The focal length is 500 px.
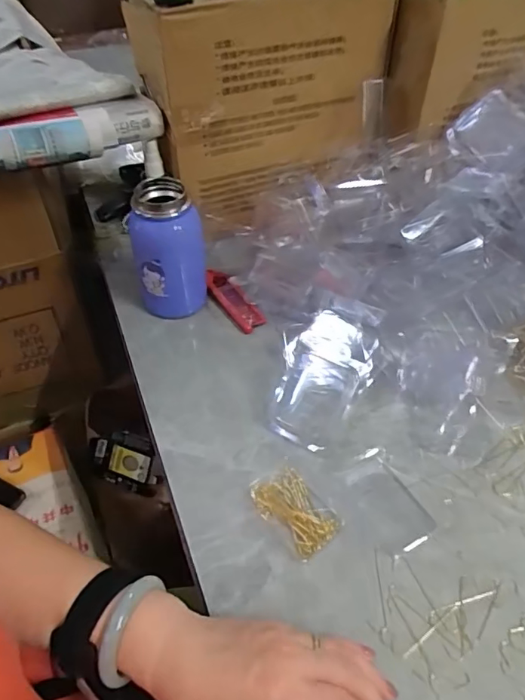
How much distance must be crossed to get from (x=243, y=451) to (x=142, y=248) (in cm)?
23.0

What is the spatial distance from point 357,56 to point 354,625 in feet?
1.95

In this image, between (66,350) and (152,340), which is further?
(66,350)

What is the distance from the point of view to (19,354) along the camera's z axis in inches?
30.44

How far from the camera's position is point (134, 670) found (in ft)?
1.03

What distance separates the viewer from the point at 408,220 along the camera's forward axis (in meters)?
0.61

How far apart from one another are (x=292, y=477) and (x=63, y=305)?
48.2 centimetres

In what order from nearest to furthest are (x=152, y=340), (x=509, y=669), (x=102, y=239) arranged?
(x=509, y=669) → (x=152, y=340) → (x=102, y=239)

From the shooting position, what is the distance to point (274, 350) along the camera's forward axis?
1.791 feet

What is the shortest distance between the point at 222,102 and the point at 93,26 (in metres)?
1.00

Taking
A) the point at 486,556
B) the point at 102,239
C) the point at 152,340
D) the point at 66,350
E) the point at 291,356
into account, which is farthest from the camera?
the point at 66,350

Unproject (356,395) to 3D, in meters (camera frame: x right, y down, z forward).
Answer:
(0.092, 0.045, 0.494)

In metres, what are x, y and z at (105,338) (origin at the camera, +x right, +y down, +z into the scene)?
(-0.260, -0.019, 0.838)

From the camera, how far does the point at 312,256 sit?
54.8cm

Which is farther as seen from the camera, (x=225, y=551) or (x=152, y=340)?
(x=152, y=340)

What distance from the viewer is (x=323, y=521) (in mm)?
403

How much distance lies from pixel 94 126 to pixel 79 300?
1.011ft

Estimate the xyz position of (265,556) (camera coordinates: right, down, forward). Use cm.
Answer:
(0.3, 16.2, 39.6)

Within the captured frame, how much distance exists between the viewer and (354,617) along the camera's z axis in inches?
14.42

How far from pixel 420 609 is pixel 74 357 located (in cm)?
64.3

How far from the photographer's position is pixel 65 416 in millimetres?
907

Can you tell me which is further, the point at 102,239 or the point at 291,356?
the point at 102,239

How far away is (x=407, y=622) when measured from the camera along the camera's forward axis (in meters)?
0.37
